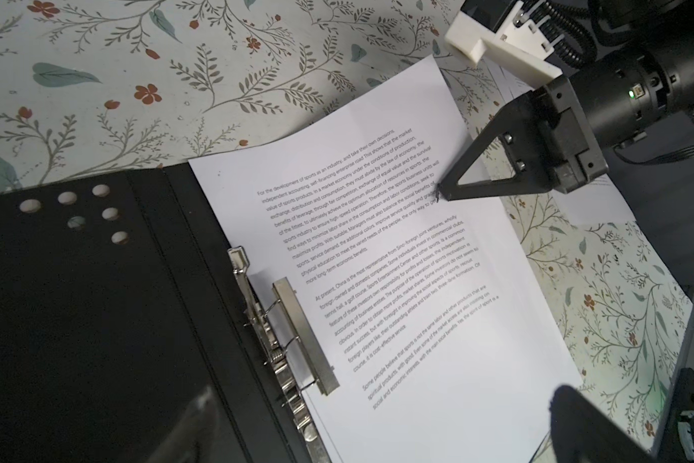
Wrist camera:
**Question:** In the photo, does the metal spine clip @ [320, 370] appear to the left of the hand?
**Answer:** Yes

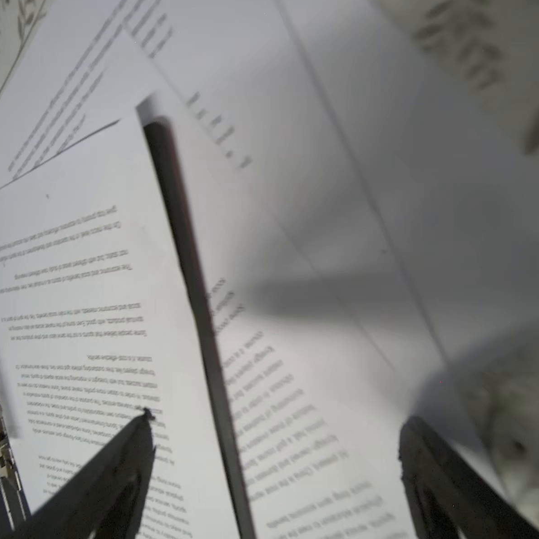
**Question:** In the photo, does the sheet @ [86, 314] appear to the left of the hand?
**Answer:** Yes

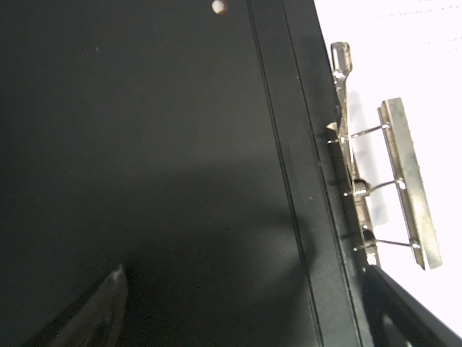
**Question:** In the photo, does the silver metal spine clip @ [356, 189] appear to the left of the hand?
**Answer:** No

